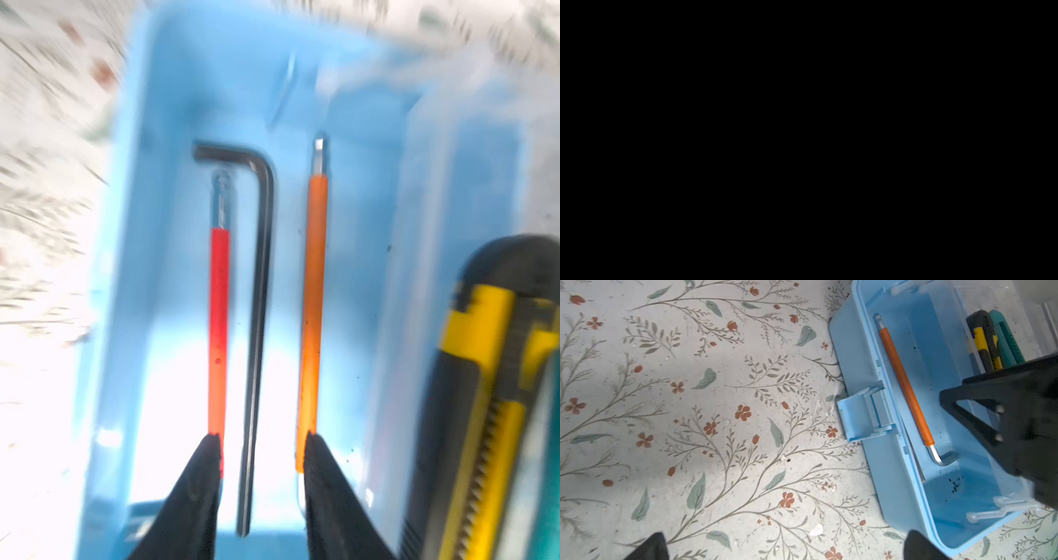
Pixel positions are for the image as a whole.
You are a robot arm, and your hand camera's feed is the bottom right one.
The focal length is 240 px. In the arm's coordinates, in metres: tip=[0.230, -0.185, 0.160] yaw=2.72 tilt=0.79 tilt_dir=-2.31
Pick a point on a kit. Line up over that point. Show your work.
Kit: pixel (868, 350)
Going straight down, the gripper lands at: (735, 508)
Offset right in the image ≈ 0.113 m
Offset up in the image ≈ 0.137 m
Image right, in the arm's axes = (cos(yaw), sin(yaw)) = (cos(2.72), sin(2.72)) = (-0.912, 0.409)
Image up, in the arm's axes = (-sin(yaw), cos(yaw)) = (-0.409, -0.912)
Move = offset right * image right + offset up * image up = 0.113 * (-0.912, 0.409) + 0.137 * (-0.409, -0.912) = (-0.159, -0.079) m
Goal = tip + move = (0.230, -0.185) + (-0.159, -0.079) = (0.071, -0.264) m
Length of the move = sqrt((-0.159)^2 + (-0.079)^2) = 0.178 m
Lined up to begin with (within 0.02 m)? 0.178 >= 0.02, so no
